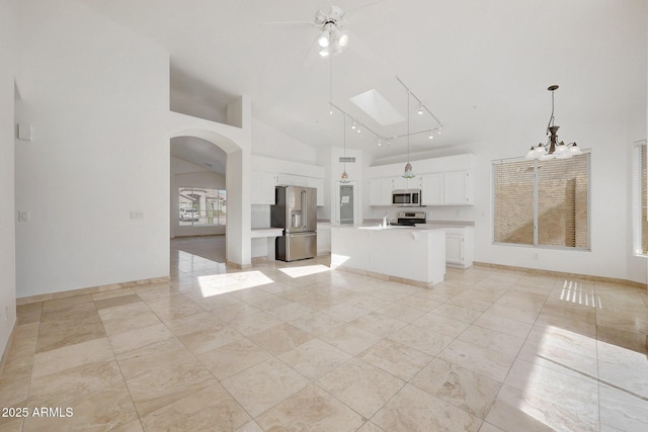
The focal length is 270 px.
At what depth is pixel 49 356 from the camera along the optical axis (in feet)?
7.72

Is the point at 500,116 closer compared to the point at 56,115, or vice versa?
the point at 56,115

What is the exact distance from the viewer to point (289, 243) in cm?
670

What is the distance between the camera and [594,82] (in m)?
3.94

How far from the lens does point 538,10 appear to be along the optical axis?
295cm

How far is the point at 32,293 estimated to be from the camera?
3656 millimetres

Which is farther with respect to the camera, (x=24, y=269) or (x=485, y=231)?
(x=485, y=231)

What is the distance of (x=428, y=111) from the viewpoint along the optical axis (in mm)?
5270

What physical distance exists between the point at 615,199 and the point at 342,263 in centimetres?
501

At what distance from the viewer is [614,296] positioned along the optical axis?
406 centimetres

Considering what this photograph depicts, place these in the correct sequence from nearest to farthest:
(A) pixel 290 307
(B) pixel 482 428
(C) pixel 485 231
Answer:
(B) pixel 482 428 → (A) pixel 290 307 → (C) pixel 485 231

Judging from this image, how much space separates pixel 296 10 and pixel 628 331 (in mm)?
5391

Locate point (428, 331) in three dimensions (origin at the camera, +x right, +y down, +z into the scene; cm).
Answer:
(111, 122, 284)

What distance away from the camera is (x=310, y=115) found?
628 centimetres

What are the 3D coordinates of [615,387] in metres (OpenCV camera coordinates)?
(2.12, 1.25, 1.95)

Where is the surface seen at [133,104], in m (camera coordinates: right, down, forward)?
(-3.09, -1.80, 4.35)

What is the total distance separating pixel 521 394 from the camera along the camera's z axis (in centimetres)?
187

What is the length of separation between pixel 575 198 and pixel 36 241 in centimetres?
901

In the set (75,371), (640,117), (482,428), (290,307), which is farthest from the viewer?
(640,117)

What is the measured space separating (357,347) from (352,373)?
0.42 meters

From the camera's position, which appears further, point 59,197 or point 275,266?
point 275,266

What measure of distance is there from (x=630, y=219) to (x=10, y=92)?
8.54 meters

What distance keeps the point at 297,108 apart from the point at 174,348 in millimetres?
5156
